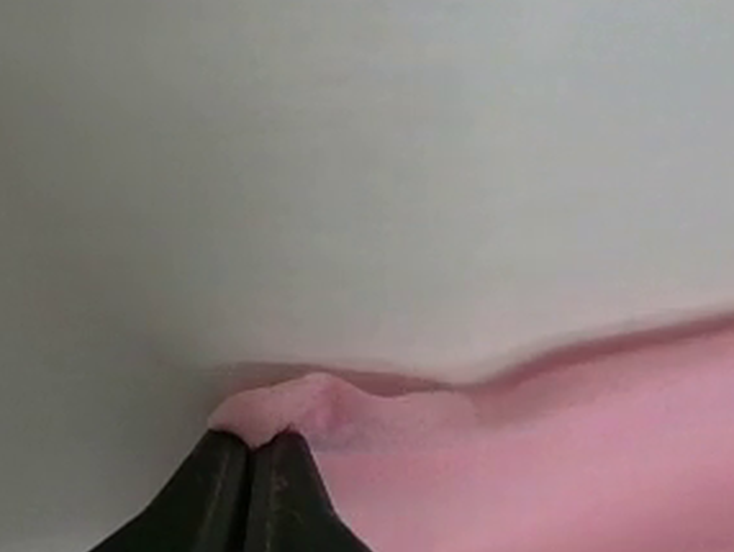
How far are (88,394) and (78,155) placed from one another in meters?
0.038

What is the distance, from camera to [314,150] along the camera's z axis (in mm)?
123

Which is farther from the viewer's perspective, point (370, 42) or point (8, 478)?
point (8, 478)

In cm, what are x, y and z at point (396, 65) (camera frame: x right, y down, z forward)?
(0.3, -2.4, 11.9)

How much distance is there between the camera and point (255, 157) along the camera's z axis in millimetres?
122

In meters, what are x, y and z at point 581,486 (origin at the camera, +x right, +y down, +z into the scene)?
(0.035, 0.034, 0.164)

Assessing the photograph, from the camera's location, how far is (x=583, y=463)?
0.161m

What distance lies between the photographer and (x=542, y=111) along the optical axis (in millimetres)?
126

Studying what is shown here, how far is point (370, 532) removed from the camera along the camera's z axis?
164mm

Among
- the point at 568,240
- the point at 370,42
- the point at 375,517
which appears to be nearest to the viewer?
the point at 370,42

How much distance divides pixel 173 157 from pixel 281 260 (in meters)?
0.021

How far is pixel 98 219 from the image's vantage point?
12.2 centimetres

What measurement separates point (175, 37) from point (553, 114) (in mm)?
47

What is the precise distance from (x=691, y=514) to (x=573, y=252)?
59 mm

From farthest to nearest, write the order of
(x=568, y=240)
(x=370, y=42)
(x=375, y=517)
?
(x=375, y=517) > (x=568, y=240) > (x=370, y=42)

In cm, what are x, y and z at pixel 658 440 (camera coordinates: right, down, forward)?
(4.5, 2.6, 16.0)

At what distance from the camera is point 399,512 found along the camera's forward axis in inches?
6.41

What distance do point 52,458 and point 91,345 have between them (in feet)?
0.073

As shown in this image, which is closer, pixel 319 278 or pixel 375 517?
pixel 319 278

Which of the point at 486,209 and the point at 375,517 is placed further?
the point at 375,517

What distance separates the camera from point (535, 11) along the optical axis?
11.8 cm

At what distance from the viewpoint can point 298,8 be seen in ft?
0.368

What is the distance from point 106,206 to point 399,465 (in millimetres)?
64
